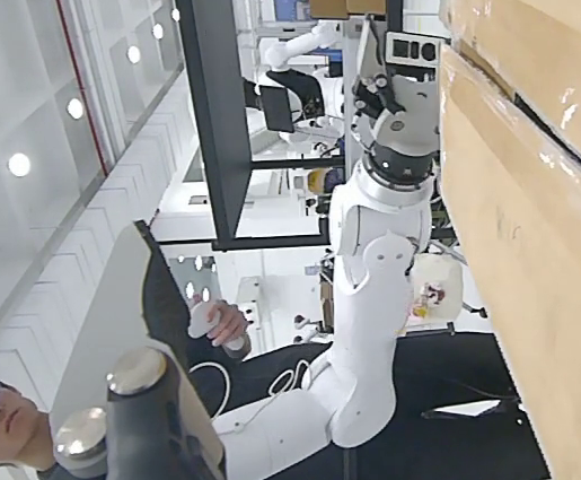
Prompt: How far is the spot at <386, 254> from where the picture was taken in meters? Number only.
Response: 0.53

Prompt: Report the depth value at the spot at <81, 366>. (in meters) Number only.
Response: 0.10

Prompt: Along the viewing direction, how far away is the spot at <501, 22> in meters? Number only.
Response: 0.20

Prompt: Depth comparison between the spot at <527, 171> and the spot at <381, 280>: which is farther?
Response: spot at <381, 280>

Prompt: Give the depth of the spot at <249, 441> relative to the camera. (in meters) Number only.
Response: 0.68

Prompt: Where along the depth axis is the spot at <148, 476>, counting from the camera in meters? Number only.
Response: 0.07

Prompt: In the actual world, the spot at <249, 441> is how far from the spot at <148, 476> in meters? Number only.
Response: 0.64

